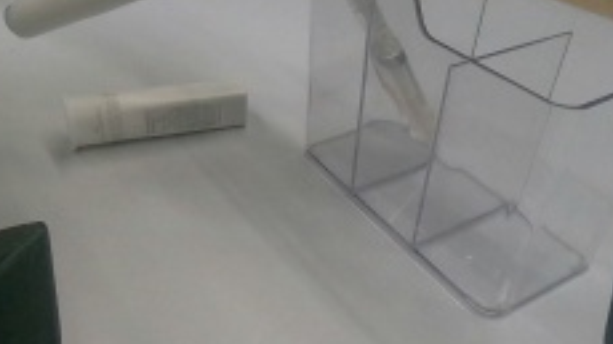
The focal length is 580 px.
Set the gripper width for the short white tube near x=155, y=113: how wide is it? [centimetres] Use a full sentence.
To grasp the short white tube near x=155, y=113, the gripper must open about 2.3 centimetres.
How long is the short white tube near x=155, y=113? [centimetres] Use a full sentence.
The actual length of the short white tube near x=155, y=113 is close to 8.7 centimetres.
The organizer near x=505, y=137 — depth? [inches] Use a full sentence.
The organizer near x=505, y=137 lies at roughly 6.7 inches from the camera.
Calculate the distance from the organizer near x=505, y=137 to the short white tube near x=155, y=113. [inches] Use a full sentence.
As the crow flies, the organizer near x=505, y=137 to the short white tube near x=155, y=113 is 6.7 inches.
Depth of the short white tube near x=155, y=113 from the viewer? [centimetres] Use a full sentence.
The distance between the lens and the short white tube near x=155, y=113 is 28.3 centimetres.
